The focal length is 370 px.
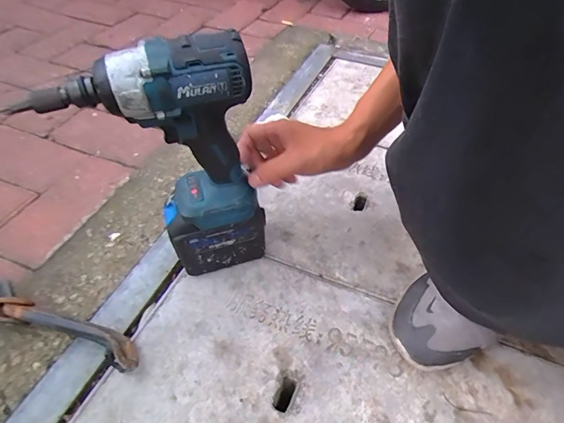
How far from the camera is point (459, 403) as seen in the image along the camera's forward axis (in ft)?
1.267

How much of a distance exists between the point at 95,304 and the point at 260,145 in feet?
0.984

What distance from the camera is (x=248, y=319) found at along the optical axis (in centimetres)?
45.9

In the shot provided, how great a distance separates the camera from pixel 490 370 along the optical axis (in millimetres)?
408

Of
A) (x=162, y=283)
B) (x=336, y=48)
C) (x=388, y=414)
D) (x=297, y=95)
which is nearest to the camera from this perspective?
(x=388, y=414)

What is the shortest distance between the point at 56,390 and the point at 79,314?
0.312ft

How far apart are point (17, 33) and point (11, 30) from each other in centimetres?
3.4

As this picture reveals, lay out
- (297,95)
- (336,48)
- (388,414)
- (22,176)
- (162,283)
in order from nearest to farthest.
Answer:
1. (388,414)
2. (162,283)
3. (22,176)
4. (297,95)
5. (336,48)

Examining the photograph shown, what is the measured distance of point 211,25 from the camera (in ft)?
3.696

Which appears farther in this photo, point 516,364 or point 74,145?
point 74,145

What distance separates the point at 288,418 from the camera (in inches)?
15.14

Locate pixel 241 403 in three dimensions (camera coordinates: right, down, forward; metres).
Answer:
(-0.043, 0.204, 0.397)

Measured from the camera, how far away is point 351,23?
111.5 cm

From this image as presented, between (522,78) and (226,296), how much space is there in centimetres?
42.5

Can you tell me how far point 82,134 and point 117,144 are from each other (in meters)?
0.068

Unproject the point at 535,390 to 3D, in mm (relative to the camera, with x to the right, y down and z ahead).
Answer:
(281, 198, 391)

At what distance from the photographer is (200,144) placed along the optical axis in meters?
0.379

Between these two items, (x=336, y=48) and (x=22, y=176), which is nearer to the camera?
(x=22, y=176)

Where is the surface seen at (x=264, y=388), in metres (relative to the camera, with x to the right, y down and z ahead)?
(-0.018, 0.193, 0.404)

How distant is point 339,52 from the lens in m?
0.938

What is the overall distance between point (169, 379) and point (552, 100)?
17.01 inches

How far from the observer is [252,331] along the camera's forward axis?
0.448 metres

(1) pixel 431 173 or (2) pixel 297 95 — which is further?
(2) pixel 297 95
